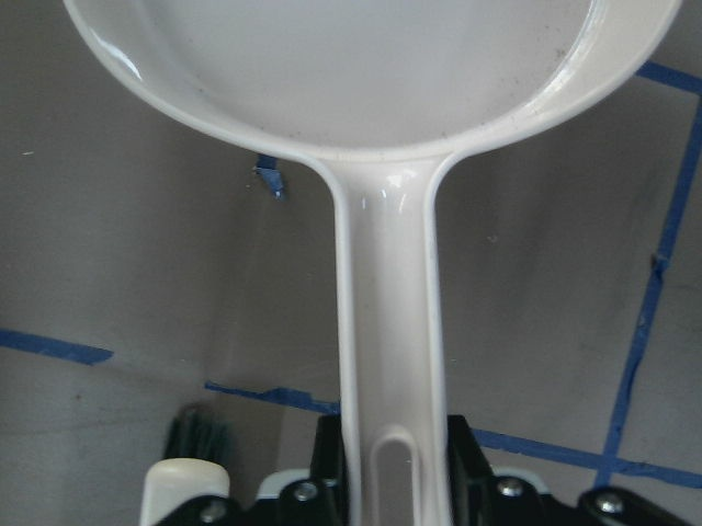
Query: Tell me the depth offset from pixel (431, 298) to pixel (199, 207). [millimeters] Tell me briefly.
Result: 113 mm, approximately.
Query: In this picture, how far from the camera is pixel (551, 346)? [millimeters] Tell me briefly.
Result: 289 mm.
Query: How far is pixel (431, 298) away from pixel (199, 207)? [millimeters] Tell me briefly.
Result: 160 mm or so.
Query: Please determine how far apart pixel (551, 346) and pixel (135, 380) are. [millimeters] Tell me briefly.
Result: Just about 230 mm.
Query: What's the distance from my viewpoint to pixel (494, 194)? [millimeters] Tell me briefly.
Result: 278 mm.
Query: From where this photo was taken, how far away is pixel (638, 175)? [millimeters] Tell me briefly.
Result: Maybe 283 mm.
